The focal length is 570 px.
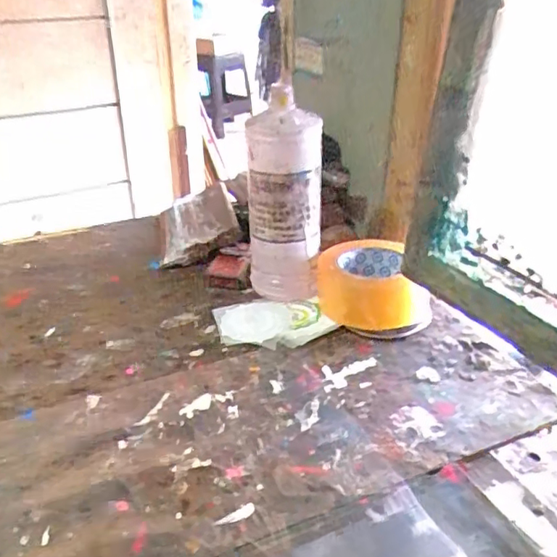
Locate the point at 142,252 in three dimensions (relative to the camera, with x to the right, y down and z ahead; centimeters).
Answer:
(-18.3, -3.5, 76.2)

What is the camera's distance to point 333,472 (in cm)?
44.4

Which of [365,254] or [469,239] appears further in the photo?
[365,254]

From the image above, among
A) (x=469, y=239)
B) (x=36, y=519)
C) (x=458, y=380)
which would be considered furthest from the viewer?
(x=458, y=380)

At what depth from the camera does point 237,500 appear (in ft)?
1.40

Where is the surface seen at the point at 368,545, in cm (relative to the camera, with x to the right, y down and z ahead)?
(6.1, 18.3, 38.9)

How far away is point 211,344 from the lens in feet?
1.93

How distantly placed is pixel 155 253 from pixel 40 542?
0.42 meters

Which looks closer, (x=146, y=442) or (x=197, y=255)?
(x=146, y=442)

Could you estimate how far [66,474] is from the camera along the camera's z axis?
44.4 cm

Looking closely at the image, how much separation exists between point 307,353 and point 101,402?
7.95 inches

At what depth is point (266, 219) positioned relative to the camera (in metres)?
0.62

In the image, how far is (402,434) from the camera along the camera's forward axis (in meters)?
0.48

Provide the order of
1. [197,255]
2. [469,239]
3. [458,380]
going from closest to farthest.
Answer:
[469,239] → [458,380] → [197,255]

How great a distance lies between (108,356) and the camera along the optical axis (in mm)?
576

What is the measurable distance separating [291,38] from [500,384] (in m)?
0.62

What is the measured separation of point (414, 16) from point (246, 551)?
527 mm

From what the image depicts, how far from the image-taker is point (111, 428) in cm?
48.8

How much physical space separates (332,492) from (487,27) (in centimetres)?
36.8

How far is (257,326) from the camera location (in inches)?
24.32

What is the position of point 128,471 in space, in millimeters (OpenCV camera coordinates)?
(-119, 152, 448)

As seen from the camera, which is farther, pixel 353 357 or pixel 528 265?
pixel 353 357

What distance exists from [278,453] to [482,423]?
0.590 ft
